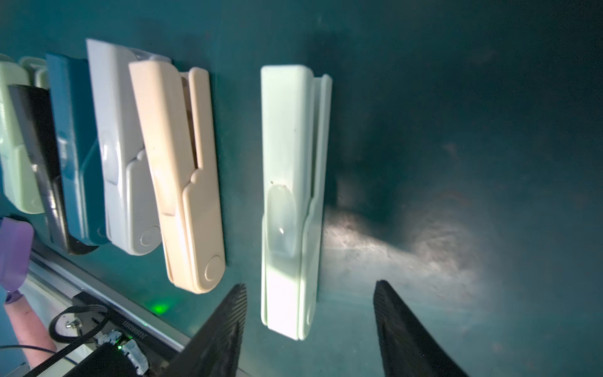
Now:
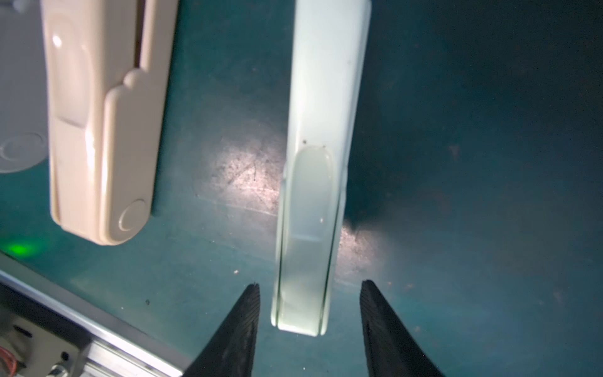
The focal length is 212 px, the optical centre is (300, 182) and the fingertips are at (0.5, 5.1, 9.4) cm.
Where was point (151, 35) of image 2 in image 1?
[200, 145]
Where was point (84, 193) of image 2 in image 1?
[181, 257]
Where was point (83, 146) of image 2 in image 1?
[176, 227]
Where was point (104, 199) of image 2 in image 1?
[192, 259]
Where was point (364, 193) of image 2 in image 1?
[380, 210]
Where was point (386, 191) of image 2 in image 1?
[400, 203]
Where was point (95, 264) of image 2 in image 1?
[200, 312]
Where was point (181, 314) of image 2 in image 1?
[264, 349]
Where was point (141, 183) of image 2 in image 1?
[215, 243]
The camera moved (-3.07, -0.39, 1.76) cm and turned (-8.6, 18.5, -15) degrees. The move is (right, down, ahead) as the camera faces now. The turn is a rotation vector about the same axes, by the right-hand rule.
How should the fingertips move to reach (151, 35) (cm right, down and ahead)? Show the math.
Match in image 1: (200, 145)
Lens distortion: small
Without the rotation = (200, 145) rotated by (8.6, -18.5, 15) degrees = (112, 54)
Disparity in x = 112 - 151 = -39 px
Pixels from centre = 112 - 300 = -188 px
Depth = (focal length * move right - pixels from centre * move ahead) / disparity = (212 * (-3.07) - (-188) * 1.76) / (-39) = (-650.84 - (-330.88)) / (-39) = -319.96 / (-39) = 8.2 cm
Right of the camera ≈ -5.8 cm
Down from the camera ≈ -5.3 cm
Offset = (right, down, depth) - fingertips = (-5.8, -5.3, 8.2) - (0.5, 5.1, 9.4) = (-6.3, -10.4, -1.2) cm
Between the fingers? no
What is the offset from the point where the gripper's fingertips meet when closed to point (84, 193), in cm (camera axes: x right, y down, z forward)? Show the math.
Match in image 1: (181, 257)
Lens distortion: small, but non-square pixels can throw off triangulation
Estimated depth ≈ 8.8 cm
Right of the camera = (x - centre x) * depth / focal length = (84 - 300) * 8.8 / 212 = -9.0 cm
Down from the camera = (y - centre y) * depth / focal length = (193 - 182) * 8.8 / 212 = 0.5 cm
Offset = (right, down, depth) - fingertips = (-9.0, 0.5, 8.8) - (0.5, 5.1, 9.4) = (-9.5, -4.6, -0.6) cm
Between the fingers? no
